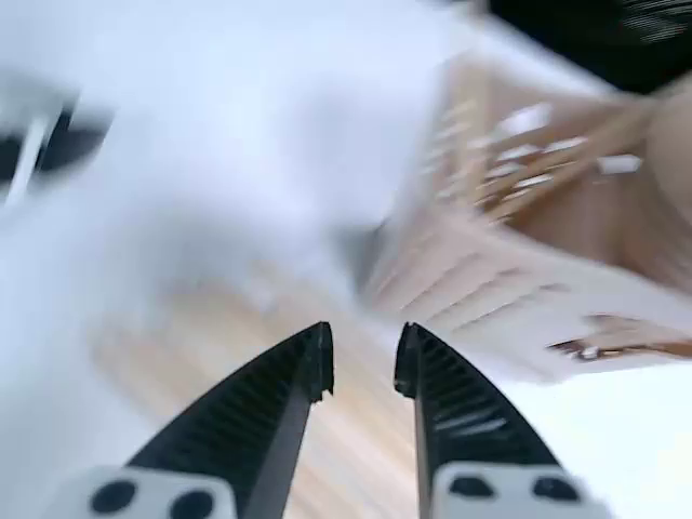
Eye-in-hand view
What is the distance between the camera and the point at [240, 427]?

9.1 centimetres

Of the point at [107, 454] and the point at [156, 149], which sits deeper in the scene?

The point at [156, 149]

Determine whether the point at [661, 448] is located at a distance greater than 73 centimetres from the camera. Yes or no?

No

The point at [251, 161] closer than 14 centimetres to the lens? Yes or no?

No

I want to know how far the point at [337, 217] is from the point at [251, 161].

7.2 centimetres

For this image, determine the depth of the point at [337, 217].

32.7 centimetres

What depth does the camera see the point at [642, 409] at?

30.7 centimetres

